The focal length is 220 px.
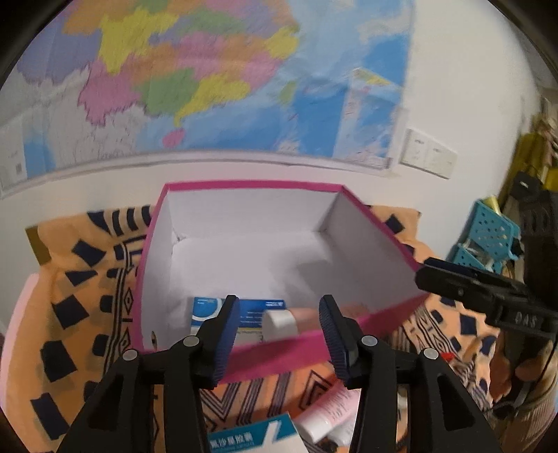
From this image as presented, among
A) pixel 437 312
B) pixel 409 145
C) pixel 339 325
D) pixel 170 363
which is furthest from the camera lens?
pixel 409 145

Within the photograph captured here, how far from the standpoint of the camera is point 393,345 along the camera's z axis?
24.4 centimetres

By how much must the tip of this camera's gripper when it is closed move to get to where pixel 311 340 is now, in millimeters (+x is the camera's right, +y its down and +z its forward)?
(23, 34, 12)

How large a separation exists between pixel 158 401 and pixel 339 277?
0.303 meters

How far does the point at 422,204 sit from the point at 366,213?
0.341 meters

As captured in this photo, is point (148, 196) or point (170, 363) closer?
point (170, 363)

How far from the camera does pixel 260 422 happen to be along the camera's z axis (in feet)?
0.471

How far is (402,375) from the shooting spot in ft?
0.200

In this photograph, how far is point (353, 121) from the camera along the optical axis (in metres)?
0.324

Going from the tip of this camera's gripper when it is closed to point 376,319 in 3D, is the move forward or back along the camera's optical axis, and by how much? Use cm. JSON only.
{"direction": "forward", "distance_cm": 3.6}

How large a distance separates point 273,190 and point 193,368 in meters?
0.292

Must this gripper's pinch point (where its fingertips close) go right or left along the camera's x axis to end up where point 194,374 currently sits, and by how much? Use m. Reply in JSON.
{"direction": "left", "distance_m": 0.030}

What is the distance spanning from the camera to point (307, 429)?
0.132 meters

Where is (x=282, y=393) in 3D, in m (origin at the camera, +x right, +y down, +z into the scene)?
(0.003, 0.154, 0.185)

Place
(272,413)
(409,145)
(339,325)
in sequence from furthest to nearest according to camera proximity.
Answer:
(409,145)
(272,413)
(339,325)

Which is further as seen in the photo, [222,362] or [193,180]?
[193,180]

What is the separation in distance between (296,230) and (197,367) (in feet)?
1.125

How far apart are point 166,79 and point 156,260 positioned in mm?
254

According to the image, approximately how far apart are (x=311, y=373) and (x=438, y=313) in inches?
10.40

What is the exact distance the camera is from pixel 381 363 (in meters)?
0.061

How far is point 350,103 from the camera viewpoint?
30.0 centimetres

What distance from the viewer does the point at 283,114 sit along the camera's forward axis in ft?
0.955

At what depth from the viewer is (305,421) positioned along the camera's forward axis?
0.140 metres

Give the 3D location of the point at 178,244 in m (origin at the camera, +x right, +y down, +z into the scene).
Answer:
(-0.164, -0.002, 0.320)

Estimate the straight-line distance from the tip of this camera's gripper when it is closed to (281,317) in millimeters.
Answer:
71

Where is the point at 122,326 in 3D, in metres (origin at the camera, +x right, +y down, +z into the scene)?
(-0.197, 0.102, 0.202)

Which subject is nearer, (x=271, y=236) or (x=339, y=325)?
(x=339, y=325)
